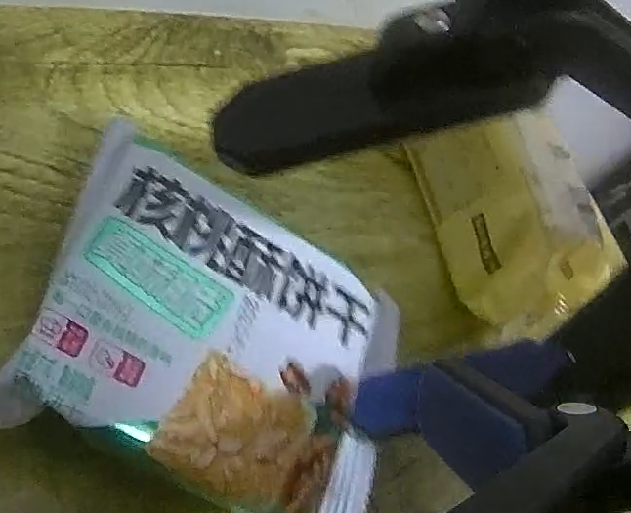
- For this image, determine the depth of the point at 43,50.
- ~22.2 centimeters
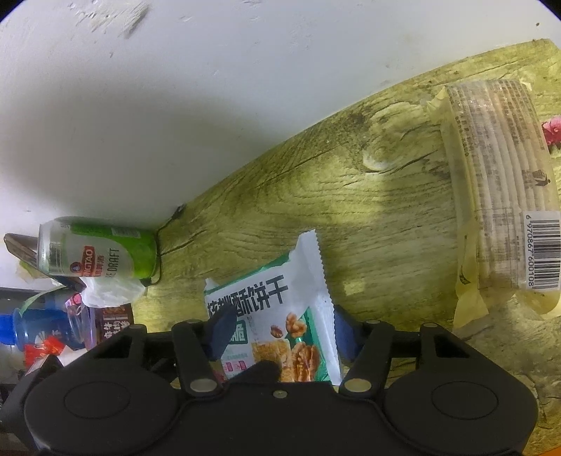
- For this image, determine the depth of the point at 274,263.
- ~14.4 centimeters
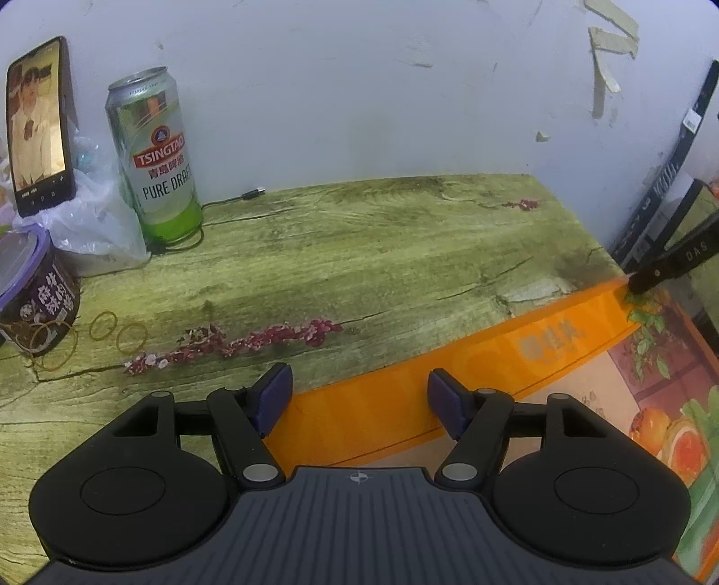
- For this image, determine the depth of the point at 118,92.
- ~17.6 centimeters
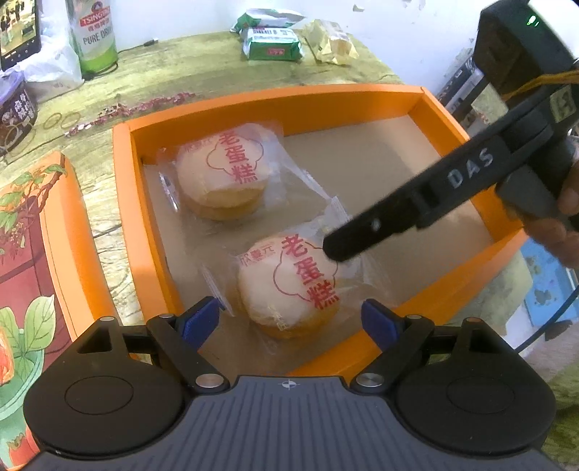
- For this image, determine the depth of the point at 283,441.
- ~4.0 centimeters
